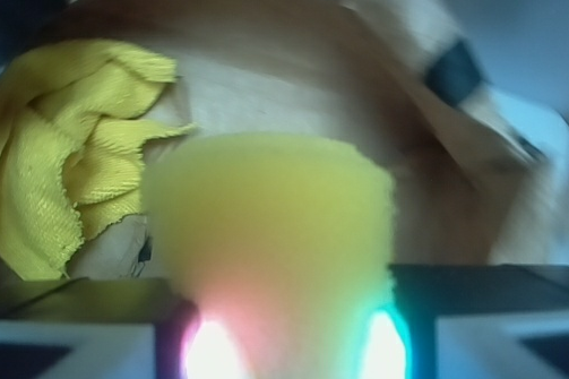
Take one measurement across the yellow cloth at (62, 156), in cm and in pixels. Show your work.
True size: about 11.2 cm
Endpoints: (2, 258), (128, 44)
Size in the image = sqrt((128 - 2)^2 + (258 - 44)^2) = 248 px
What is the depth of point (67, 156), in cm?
15.2
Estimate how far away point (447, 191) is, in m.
0.208
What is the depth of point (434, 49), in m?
0.108
